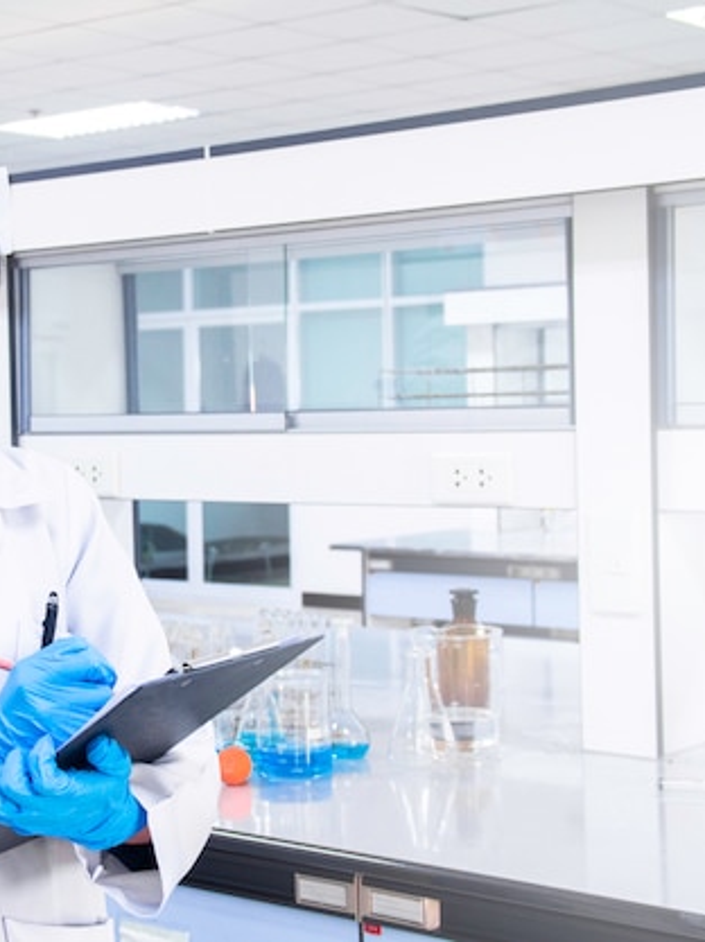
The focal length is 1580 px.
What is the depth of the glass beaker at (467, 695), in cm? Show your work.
Edges: (462, 623), (459, 752)
Physical span ~ 21.2 cm
Span in pixels = sqrt((462 - 459)**2 + (752 - 623)**2) = 129 px
Depth = focal length * physical span / span in pixels = 1580 * 21.2 / 129 = 259.7 cm
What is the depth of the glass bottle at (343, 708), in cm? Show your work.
Edges: (340, 619), (353, 762)
Physical span ~ 23.4 cm
Span in pixels = sqrt((353 - 340)**2 + (762 - 619)**2) = 144 px
Depth = focal length * physical span / span in pixels = 1580 * 23.4 / 144 = 256.8 cm
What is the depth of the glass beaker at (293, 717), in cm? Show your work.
Edges: (291, 666), (291, 781)
Physical span ~ 18.1 cm
Span in pixels = 781 - 666 = 115 px
Depth = focal length * physical span / span in pixels = 1580 * 18.1 / 115 = 248.7 cm
